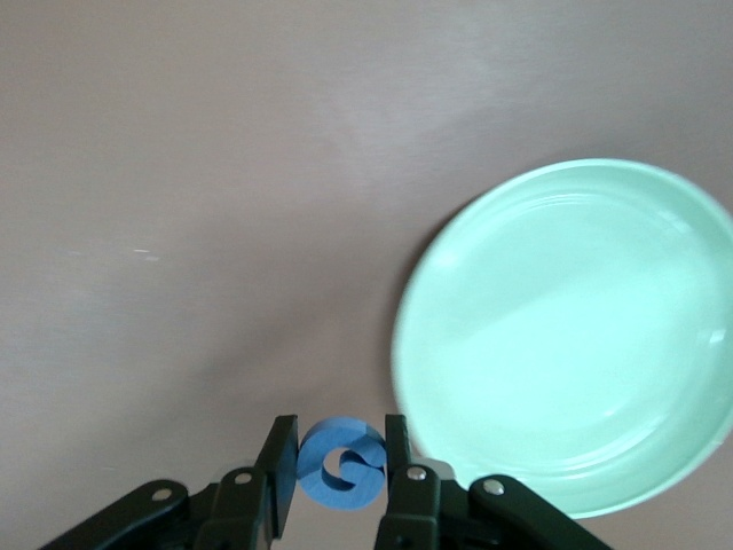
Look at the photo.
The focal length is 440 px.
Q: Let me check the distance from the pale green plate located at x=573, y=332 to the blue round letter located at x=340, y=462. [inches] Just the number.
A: 6.6
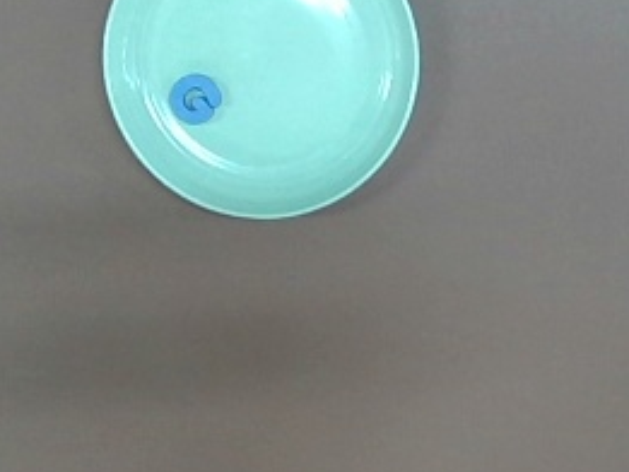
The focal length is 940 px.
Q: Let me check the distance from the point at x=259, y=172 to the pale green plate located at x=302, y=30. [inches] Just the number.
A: 3.8
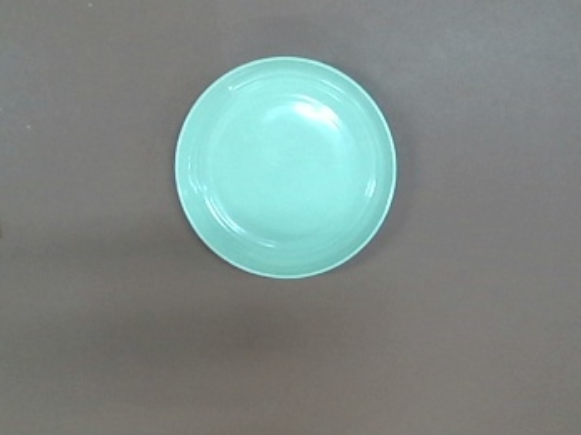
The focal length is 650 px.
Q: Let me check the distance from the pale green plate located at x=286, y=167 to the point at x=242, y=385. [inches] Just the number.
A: 8.7
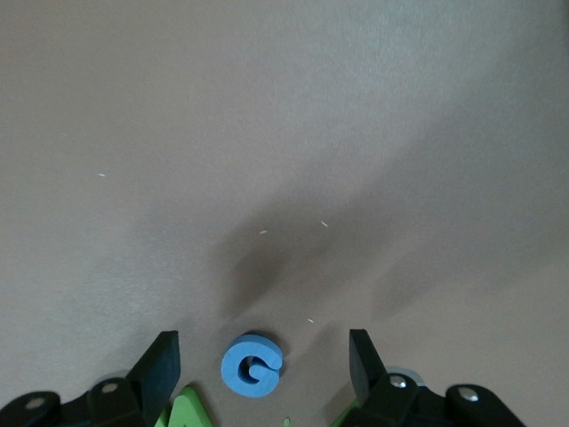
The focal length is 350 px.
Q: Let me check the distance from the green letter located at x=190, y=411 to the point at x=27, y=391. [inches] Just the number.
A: 3.8
